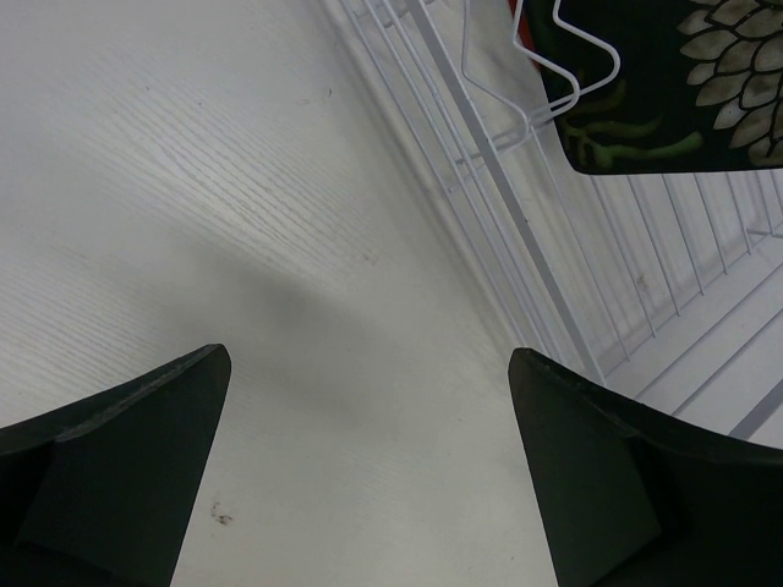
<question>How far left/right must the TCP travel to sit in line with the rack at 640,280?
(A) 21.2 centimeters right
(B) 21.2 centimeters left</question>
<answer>(A)</answer>
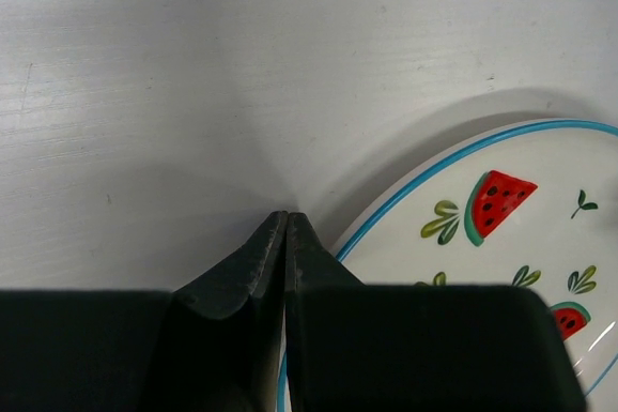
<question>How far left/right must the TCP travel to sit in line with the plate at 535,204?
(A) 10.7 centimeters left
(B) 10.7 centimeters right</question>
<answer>(B)</answer>
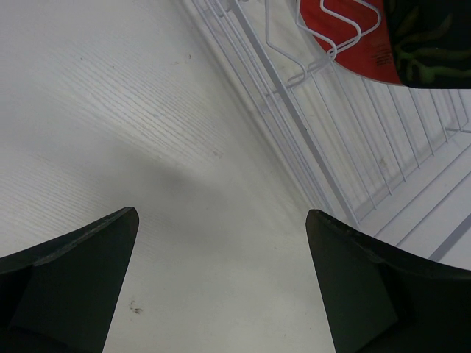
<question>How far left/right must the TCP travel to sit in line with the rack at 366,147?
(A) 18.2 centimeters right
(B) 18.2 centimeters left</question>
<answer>(A)</answer>
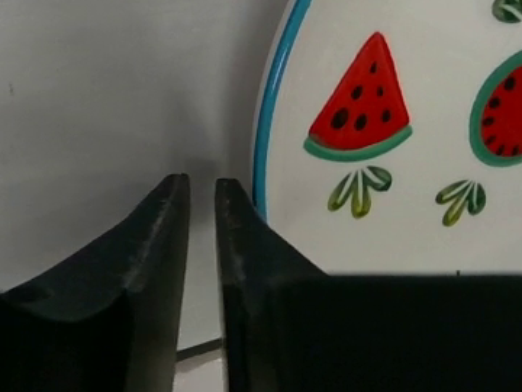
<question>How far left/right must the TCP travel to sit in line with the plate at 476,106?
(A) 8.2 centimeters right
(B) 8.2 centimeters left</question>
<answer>(A)</answer>
